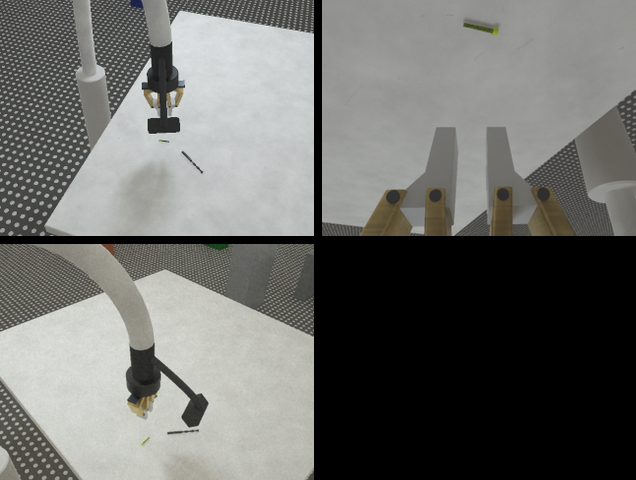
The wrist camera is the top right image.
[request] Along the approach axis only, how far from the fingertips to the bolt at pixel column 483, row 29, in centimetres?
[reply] about 9.9 cm
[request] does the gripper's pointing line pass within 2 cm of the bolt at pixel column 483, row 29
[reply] yes
